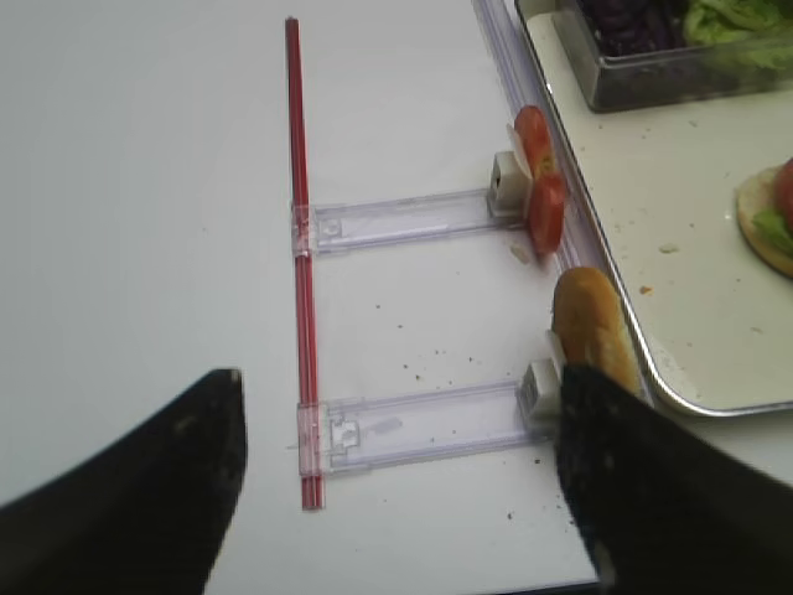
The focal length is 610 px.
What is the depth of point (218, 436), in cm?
10.5
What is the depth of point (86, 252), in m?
0.403
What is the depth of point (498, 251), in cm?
38.8
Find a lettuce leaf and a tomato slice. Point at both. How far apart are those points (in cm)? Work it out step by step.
Lettuce leaf: pixel (770, 222), depth ~ 36.0 cm
Tomato slice: pixel (547, 205), depth ~ 34.3 cm
Difference across the image ~ 13.5 cm
Depth difference = 36.0 - 34.3 = 1.7 cm
Straight-line distance = sqrt(difference across the image**2 + depth difference**2) = sqrt(13.5**2 + 1.7**2) = 13.6 cm
